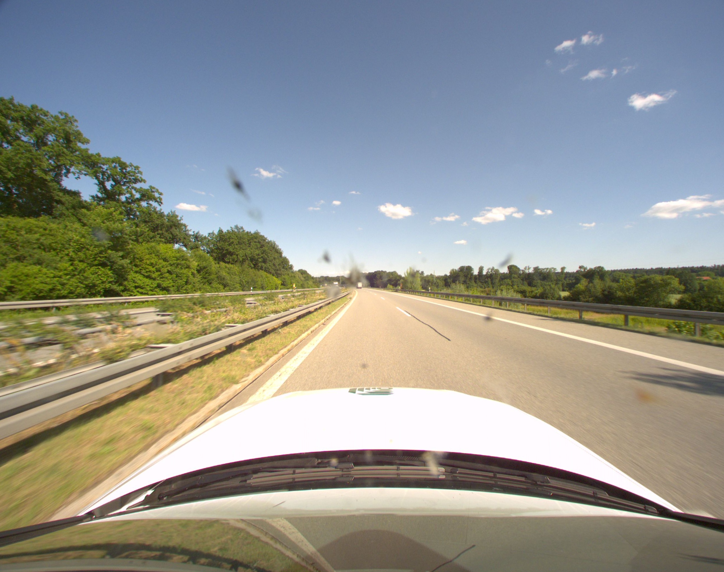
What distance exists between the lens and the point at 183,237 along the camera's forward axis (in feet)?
142

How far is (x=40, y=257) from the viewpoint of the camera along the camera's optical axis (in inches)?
692

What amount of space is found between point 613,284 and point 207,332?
9387 centimetres

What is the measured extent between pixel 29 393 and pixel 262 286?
4945 cm

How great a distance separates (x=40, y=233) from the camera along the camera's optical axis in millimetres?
16378

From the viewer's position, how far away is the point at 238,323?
5.88 metres

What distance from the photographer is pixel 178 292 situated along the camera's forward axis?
84.8 ft

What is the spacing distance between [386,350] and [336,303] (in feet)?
52.4

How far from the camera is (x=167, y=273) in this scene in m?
24.9

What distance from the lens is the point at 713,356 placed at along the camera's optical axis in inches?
211

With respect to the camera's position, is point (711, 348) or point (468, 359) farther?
point (711, 348)

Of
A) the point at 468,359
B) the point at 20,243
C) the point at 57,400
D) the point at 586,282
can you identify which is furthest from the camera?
the point at 586,282

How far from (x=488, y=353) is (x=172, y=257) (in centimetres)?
2866

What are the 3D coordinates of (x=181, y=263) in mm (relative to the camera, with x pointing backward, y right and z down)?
(-25964, -17793, -1940)

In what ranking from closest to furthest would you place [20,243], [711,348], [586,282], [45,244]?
[711,348] < [20,243] < [45,244] < [586,282]

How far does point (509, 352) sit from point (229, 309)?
22.3 ft

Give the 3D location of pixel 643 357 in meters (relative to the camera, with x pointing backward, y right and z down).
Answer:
(-5.38, 5.50, 1.44)

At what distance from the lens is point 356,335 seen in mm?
8601

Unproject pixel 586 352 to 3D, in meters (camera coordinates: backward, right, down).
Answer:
(-5.89, 4.77, 1.45)

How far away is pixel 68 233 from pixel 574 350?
27.4 metres

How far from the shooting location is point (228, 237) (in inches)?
2273

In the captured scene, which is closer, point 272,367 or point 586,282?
point 272,367
